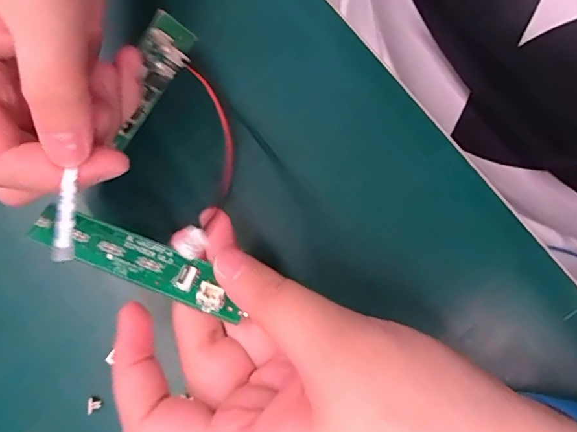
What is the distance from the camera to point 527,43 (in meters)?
0.177

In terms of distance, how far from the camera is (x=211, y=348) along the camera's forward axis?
15.8 centimetres

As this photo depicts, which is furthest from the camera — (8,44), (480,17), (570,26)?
(480,17)

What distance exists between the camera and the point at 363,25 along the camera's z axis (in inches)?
13.87

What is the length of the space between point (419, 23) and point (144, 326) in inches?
8.60

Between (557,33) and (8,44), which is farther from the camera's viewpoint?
(557,33)

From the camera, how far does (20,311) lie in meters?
0.211

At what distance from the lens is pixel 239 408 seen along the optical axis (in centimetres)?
13.7

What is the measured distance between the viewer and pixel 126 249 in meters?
0.166

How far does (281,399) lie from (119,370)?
0.170 ft

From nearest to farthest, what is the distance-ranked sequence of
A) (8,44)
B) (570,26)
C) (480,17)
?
1. (8,44)
2. (570,26)
3. (480,17)

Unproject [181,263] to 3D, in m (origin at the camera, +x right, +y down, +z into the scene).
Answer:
(-0.039, 0.017, 0.166)

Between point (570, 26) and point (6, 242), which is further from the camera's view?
point (6, 242)

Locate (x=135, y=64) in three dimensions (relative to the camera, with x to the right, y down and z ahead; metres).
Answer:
(-0.062, -0.061, 0.183)

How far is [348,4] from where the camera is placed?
0.358 metres

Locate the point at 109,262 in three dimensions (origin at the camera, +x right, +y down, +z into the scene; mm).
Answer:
(-64, 17, 163)

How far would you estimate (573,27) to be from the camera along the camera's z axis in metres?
0.165

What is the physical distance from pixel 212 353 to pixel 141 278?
0.036 m

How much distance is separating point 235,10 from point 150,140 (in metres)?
0.104

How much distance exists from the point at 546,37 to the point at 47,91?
17.0 centimetres

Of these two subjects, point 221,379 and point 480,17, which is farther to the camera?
point 480,17

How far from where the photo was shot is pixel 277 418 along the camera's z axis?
130 mm

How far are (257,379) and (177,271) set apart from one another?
4.6cm
